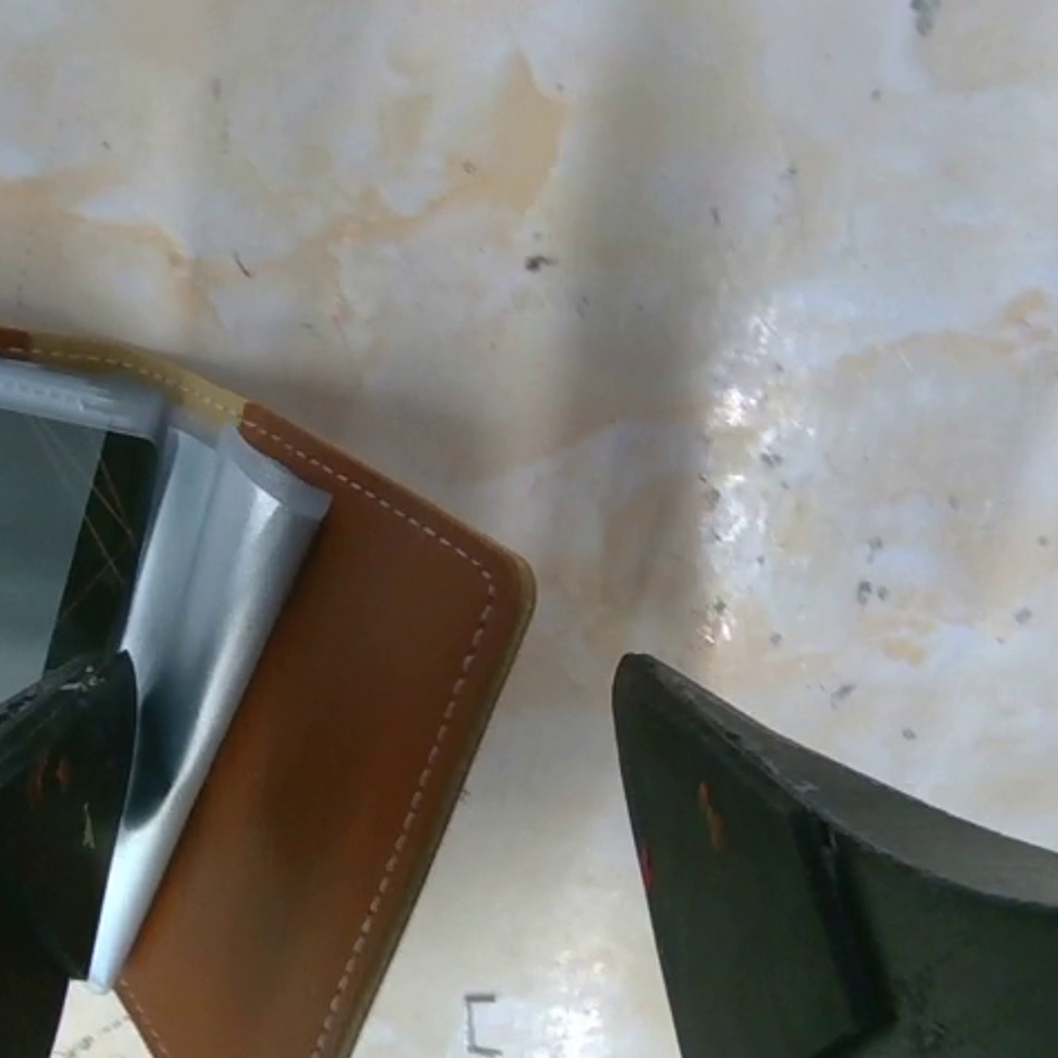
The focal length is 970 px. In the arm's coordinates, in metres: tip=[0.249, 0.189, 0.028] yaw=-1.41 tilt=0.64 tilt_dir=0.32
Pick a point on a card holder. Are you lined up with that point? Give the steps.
Card holder: at (311, 833)
Spot straight below the gripper: (367, 673)
Error right in the picture ≈ -0.004 m
Error up in the picture ≈ -0.013 m
Picture right, in the arm's axes = (cos(yaw), sin(yaw)) = (cos(-1.41), sin(-1.41)) = (0.160, -0.987)
Picture up, in the arm's axes = (-sin(yaw), cos(yaw)) = (0.987, 0.160)
Move = error right × picture right + error up × picture up = -0.004 × (0.160, -0.987) + (-0.013) × (0.987, 0.160) = (-0.013, 0.002) m
Target = tip + move = (0.249, 0.189) + (-0.013, 0.002) = (0.236, 0.191) m
Length of the move = √((-0.013)² + 0.002²) = 0.013 m
Lined up (within 0.02 m)? 0.013 < 0.02, so yes
